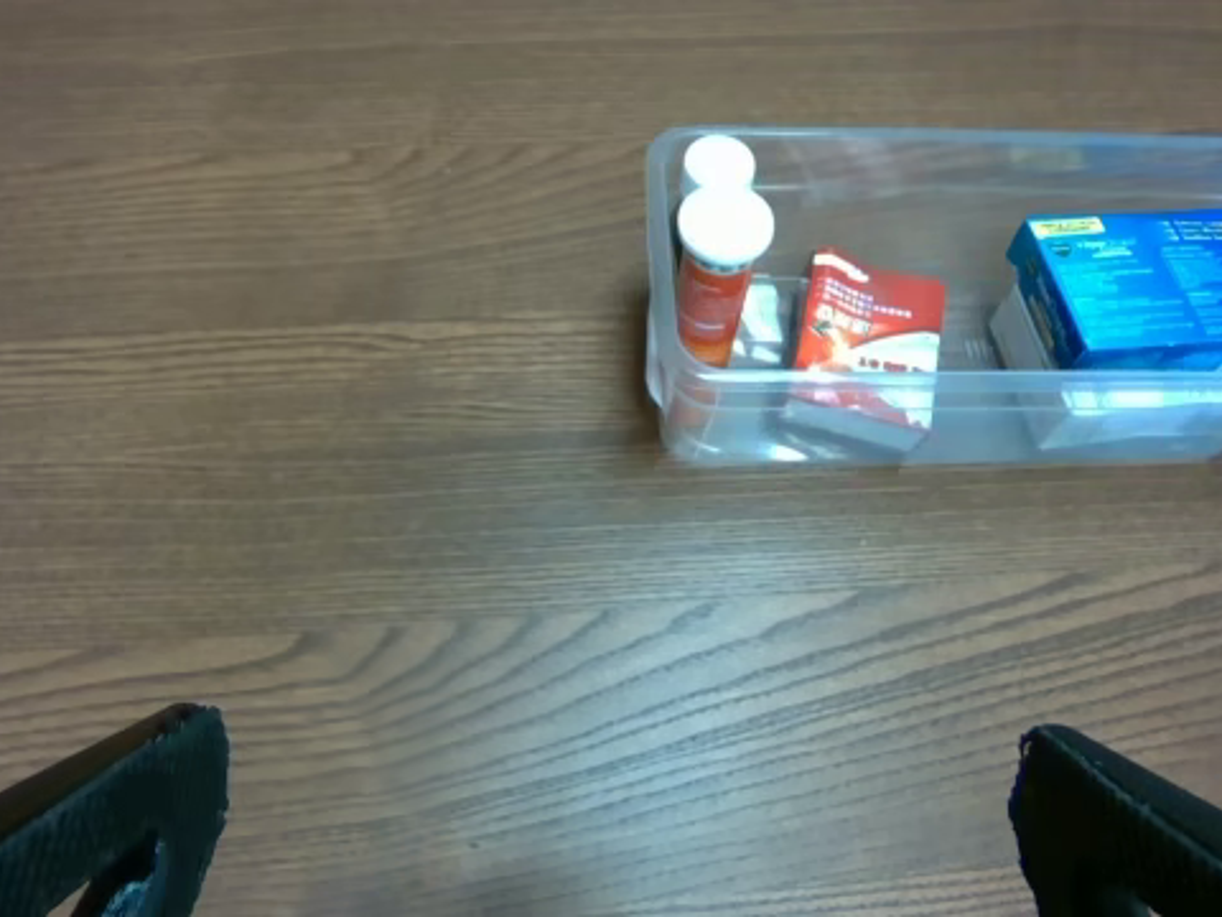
Is the white cap at column 724, row 220 more than 2 cm in width? Yes or no?
Answer:
yes
From the camera, how far is the white cap at column 724, row 220?
Answer:
around 29.6 cm
